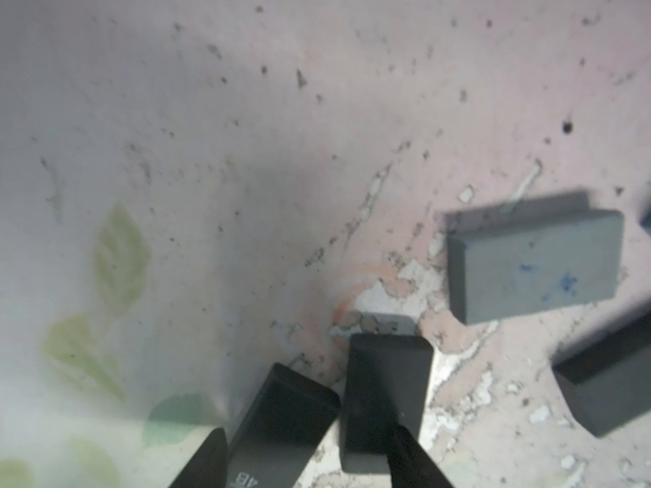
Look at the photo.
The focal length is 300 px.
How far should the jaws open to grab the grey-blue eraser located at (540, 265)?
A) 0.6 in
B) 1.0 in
B
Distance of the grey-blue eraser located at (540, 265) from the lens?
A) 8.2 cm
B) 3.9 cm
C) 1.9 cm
A
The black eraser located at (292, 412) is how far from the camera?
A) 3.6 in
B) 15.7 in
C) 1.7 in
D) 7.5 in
A
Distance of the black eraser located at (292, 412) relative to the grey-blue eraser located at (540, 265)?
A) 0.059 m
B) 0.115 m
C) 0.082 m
C
